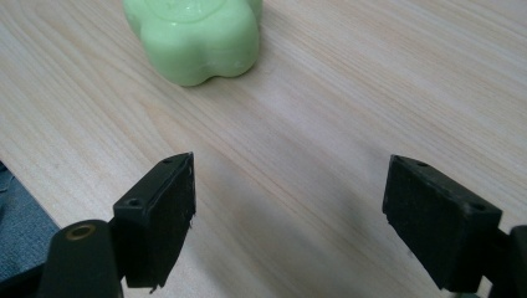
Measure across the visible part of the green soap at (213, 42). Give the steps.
Physical size ≈ 5.0 cm
Endpoints: (142, 42), (257, 42)
Size in the image = 257 - 142 = 115 px
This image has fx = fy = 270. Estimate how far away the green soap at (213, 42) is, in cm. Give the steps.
Depth = focal length × physical size / size in the image = 270 × 5.0 / 115 = 11.7 cm
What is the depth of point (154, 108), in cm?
14.1
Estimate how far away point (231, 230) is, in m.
0.120
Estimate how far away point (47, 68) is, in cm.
15.2
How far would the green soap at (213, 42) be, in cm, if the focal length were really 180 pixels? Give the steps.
Depth = focal length × physical size / size in the image = 180 × 5.0 / 115 = 7.8 cm
